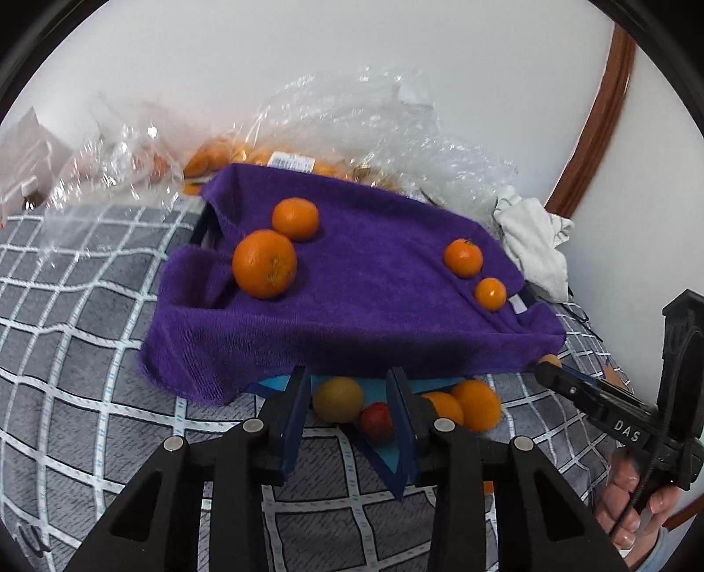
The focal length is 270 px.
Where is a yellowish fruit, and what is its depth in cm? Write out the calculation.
Pixel: (337, 399)
Opposite edges: (338, 376), (338, 423)
Size in the image = 423 - 376 = 47 px
Actual size ≈ 2.3 cm
Depth = focal length × actual size / size in the image = 270 × 2.3 / 47 = 13.2 cm
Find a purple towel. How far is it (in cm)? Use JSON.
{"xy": [352, 281], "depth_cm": 20.7}
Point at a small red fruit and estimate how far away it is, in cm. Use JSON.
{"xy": [376, 420], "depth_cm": 12.3}
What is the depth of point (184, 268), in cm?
12.5
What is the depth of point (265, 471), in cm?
6.1
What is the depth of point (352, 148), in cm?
34.6
